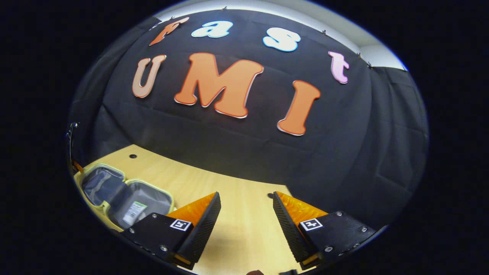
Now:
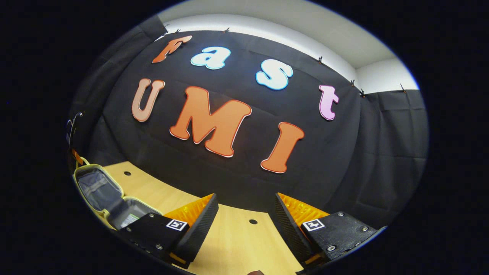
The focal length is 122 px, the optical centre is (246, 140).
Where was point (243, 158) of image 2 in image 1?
[258, 119]
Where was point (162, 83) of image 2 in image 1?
[163, 56]
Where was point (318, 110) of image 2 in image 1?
[331, 73]
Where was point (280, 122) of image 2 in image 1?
[294, 80]
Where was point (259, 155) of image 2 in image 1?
[275, 114]
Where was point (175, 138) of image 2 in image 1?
[181, 105]
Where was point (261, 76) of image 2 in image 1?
[268, 40]
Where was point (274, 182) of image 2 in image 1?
[292, 147]
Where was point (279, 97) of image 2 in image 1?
[291, 58]
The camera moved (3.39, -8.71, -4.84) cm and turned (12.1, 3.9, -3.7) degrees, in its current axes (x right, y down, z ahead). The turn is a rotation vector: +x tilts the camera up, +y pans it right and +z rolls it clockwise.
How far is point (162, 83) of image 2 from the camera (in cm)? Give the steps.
In image 1: (163, 56)
Lens distortion: too large to triangulate
Estimated depth ≈ 50.7 cm
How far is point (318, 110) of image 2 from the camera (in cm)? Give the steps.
In image 1: (331, 73)
Lens distortion: too large to triangulate
Estimated depth ≈ 60.5 cm
